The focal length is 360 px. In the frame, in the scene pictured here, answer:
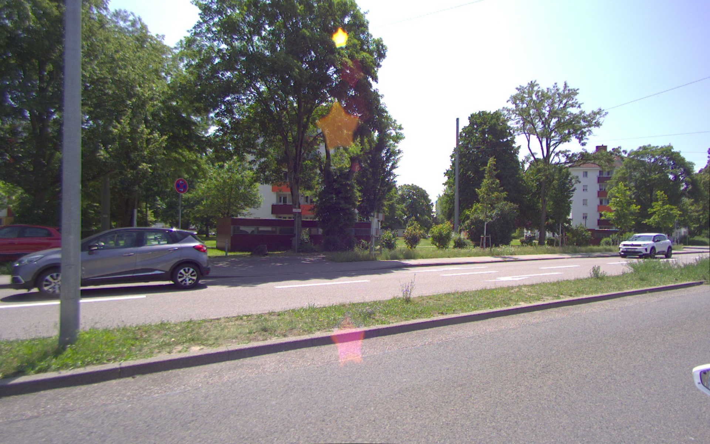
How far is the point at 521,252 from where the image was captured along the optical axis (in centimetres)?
2480

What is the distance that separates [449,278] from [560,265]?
26.3ft

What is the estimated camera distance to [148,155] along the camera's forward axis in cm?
1347

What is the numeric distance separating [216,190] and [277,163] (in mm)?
10824

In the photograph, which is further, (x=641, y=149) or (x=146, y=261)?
(x=641, y=149)

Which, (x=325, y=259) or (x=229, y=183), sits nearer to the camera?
(x=325, y=259)

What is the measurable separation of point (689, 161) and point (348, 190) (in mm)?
51535

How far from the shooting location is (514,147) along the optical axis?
126ft

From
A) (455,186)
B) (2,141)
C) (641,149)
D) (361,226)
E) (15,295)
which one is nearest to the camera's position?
(15,295)

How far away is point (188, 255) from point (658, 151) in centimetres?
6130

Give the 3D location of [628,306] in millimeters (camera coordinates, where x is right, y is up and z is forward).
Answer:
(5399, -1562, 7247)

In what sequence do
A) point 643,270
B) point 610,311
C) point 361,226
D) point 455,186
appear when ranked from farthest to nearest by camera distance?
point 455,186 → point 361,226 → point 643,270 → point 610,311

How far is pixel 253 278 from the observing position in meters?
10.8

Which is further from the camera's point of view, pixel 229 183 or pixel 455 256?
pixel 229 183

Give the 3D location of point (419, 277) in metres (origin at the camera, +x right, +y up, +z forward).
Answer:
(1.89, -1.57, 11.19)

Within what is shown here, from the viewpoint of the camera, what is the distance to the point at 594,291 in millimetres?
8181

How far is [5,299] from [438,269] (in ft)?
39.6

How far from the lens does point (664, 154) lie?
162ft

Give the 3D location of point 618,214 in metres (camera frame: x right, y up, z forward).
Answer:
(24.36, 0.94, 34.08)

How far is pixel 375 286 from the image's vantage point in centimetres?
893

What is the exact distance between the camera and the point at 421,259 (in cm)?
1755

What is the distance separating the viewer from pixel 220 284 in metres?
9.50

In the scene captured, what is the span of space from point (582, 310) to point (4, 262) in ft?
54.1
